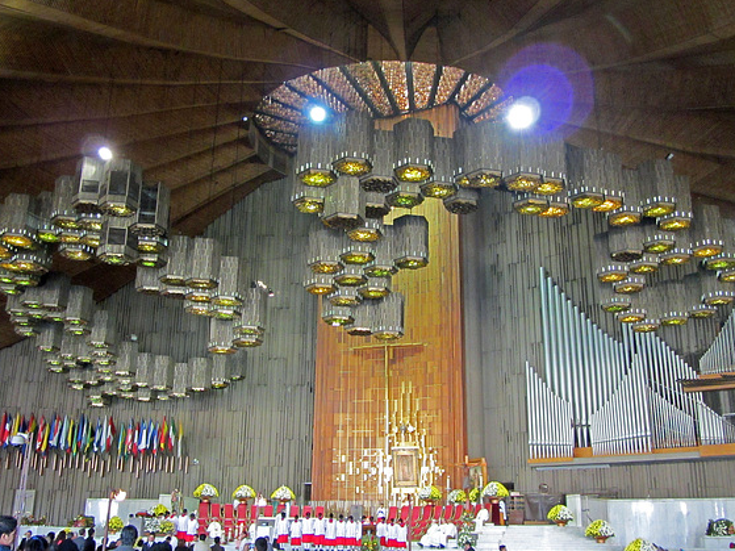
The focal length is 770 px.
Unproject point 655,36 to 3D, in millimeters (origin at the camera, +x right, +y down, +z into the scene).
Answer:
(5034, -4183, 13490)

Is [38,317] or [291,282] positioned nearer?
[38,317]

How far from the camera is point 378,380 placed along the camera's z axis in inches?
994

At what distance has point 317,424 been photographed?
25.7 meters

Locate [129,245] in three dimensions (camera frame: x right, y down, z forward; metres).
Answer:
(-5.15, -0.65, 16.72)

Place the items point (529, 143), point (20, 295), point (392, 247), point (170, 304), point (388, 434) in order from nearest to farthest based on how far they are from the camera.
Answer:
point (529, 143)
point (392, 247)
point (20, 295)
point (388, 434)
point (170, 304)

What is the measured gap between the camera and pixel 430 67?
2159cm

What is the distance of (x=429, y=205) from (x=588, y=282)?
5.92 metres

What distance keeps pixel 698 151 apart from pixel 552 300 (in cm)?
803

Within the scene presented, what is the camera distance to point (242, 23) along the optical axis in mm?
15199

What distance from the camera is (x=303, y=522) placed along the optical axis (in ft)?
65.0

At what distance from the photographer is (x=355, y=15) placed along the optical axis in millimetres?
15514

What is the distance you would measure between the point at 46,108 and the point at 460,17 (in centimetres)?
864

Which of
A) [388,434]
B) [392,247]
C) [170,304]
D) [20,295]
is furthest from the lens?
[170,304]

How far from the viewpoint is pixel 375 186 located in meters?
14.4

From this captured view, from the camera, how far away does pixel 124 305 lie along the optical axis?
2940 cm

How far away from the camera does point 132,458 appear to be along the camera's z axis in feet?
91.0

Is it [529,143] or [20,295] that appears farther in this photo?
[20,295]

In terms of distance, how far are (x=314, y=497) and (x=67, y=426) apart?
386 inches

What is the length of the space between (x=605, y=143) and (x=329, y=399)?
12519 millimetres

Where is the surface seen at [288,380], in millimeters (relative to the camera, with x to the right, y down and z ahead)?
(-2804, 3740, 27435)

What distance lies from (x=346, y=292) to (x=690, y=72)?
8870 mm

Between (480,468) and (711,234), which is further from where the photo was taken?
(480,468)
